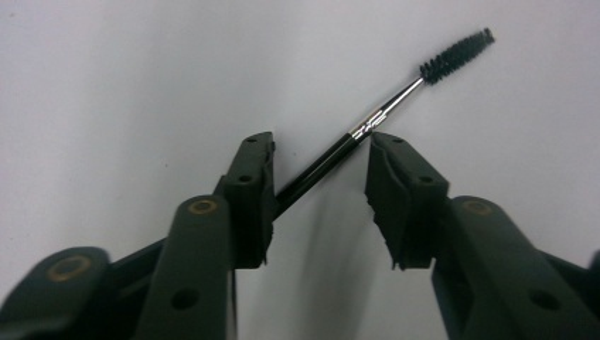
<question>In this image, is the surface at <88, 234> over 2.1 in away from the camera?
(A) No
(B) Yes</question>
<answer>(B) Yes</answer>
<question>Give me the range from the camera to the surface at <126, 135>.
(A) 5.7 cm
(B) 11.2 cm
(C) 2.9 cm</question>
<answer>(B) 11.2 cm</answer>
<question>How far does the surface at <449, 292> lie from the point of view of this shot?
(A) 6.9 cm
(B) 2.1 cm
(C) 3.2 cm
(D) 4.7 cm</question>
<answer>(A) 6.9 cm</answer>
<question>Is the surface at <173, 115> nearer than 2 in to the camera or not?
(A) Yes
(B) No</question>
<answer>(B) No</answer>
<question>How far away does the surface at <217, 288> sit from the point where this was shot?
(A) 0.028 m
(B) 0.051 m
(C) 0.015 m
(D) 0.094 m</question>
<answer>(B) 0.051 m</answer>
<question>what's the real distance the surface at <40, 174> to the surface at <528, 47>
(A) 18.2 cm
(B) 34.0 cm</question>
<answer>(A) 18.2 cm</answer>
